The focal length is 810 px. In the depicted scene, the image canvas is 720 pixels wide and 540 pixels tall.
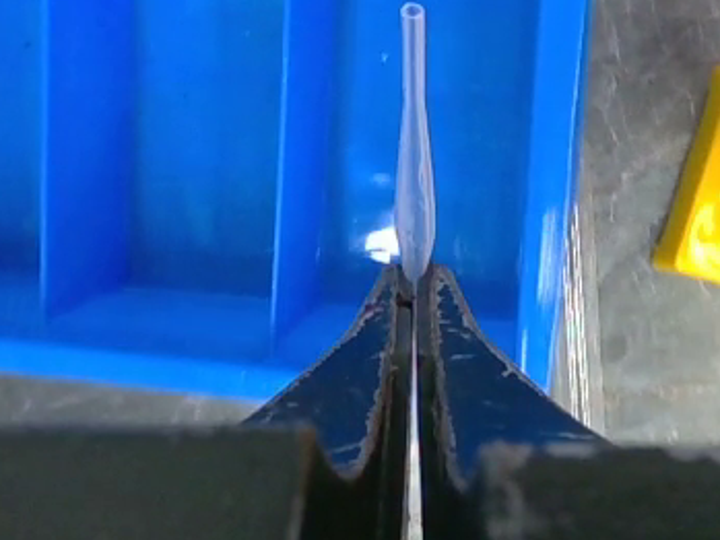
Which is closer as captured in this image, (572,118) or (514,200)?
(572,118)

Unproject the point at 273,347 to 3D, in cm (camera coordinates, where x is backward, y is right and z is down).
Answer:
(-27.4, -2.8, 2.5)

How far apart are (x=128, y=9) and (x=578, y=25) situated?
18.5 cm

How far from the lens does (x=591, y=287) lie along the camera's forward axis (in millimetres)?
311

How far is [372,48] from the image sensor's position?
0.306 metres

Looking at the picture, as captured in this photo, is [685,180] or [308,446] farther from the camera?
[685,180]

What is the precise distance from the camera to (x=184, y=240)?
0.336m

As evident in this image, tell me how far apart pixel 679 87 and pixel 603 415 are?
13.1 cm

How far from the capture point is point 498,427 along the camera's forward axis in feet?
0.262

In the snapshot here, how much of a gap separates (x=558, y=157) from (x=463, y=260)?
0.319ft

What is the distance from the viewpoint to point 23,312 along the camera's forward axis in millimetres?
299

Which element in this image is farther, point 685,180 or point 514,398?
point 685,180

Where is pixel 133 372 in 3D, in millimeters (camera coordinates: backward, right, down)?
(-262, -70, 31)

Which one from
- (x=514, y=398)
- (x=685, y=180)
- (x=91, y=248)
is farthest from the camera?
(x=91, y=248)

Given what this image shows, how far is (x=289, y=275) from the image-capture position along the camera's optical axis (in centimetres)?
28.4

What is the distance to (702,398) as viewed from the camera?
311 millimetres

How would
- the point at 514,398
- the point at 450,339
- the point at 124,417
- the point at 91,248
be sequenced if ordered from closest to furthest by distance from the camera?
1. the point at 514,398
2. the point at 450,339
3. the point at 91,248
4. the point at 124,417

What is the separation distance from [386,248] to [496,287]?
0.150ft

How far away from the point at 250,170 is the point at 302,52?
6.9 cm

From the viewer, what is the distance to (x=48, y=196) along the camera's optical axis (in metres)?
0.283

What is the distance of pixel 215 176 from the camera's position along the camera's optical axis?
329 millimetres

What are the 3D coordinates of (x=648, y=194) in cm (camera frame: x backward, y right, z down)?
(-29.9, 11.0, -2.8)

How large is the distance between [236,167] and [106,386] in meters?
0.115
